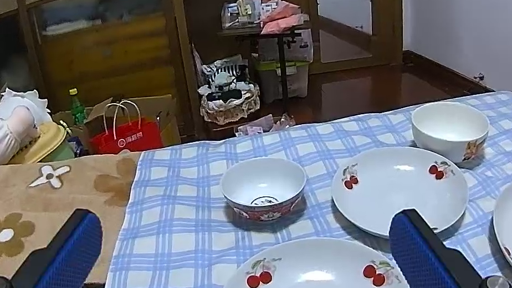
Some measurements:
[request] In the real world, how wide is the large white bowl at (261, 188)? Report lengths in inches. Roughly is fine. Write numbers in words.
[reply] Four inches
